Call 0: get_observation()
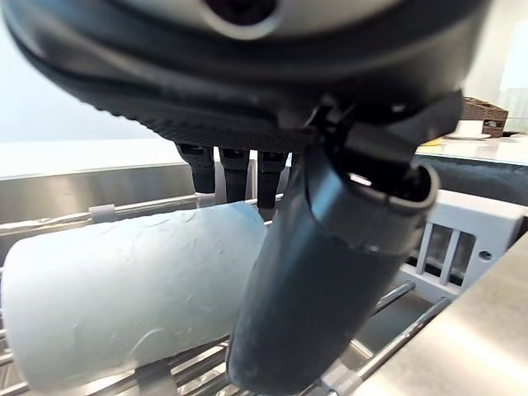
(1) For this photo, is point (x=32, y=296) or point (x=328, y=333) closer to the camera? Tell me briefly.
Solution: Point (x=328, y=333) is the nearer one.
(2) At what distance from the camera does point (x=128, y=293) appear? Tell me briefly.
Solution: Looks like 10.2 centimetres.
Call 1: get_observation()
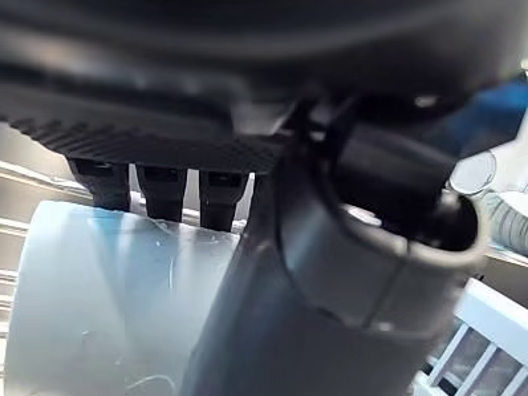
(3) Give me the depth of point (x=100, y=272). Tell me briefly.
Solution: Point (x=100, y=272) sits about 10.8 centimetres away.
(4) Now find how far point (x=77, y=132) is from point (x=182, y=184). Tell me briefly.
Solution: 5.5 centimetres
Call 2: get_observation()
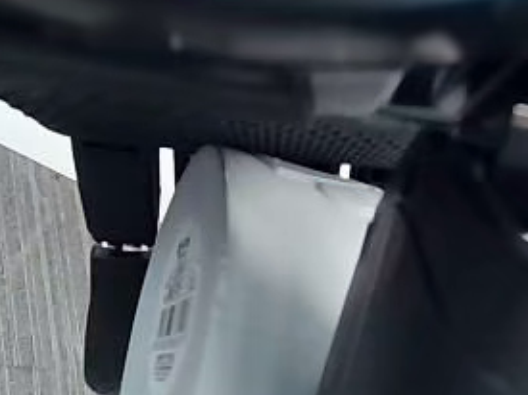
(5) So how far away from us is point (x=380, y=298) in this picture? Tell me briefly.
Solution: Looks like 5.8 centimetres.
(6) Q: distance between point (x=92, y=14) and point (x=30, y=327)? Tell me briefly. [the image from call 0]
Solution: That's roughly 11.1 centimetres.
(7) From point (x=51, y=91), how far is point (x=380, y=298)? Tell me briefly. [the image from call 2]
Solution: Around 4.2 centimetres.
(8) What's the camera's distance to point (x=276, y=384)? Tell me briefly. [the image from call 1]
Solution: Its depth is about 6.0 centimetres.
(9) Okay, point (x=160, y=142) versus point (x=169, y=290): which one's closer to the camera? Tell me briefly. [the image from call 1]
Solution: Point (x=160, y=142) is closest.
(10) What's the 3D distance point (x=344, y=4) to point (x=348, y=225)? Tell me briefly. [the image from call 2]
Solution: Just about 4.7 centimetres.
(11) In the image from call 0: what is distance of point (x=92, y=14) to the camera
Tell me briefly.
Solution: The depth is 3.8 centimetres.
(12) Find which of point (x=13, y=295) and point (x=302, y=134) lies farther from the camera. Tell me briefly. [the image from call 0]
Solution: Point (x=13, y=295).
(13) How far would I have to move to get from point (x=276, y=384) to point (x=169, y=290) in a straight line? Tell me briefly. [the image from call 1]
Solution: Looks like 5.9 centimetres.
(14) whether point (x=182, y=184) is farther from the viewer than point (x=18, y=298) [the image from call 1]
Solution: Yep.
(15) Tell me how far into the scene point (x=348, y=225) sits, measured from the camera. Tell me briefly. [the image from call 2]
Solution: Point (x=348, y=225) sits about 9.3 centimetres away.
